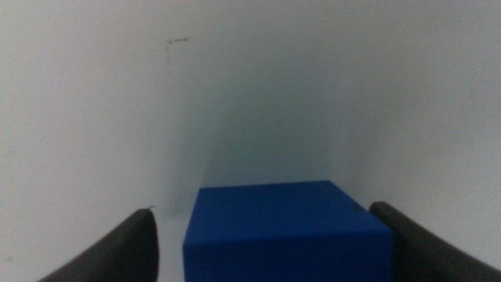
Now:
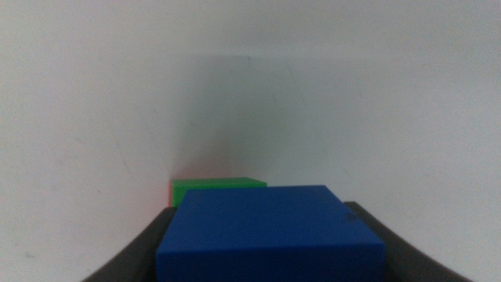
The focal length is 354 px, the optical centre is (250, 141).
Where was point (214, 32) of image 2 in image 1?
out of view
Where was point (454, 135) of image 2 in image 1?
out of view
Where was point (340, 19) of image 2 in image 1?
out of view
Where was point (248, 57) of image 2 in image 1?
out of view
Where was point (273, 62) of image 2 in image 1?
out of view
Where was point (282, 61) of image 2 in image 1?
out of view
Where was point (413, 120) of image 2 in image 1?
out of view
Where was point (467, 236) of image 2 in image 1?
out of view
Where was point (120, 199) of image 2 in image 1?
out of view
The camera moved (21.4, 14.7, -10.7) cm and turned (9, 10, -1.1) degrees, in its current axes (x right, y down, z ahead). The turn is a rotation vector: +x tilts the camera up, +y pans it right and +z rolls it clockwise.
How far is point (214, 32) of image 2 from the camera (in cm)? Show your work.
Same point in image 1: out of view, so can't triangulate
Estimated depth ≈ 29.4 cm
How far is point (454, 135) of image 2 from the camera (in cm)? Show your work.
Same point in image 1: out of view, so can't triangulate
Estimated depth ≈ 34.6 cm
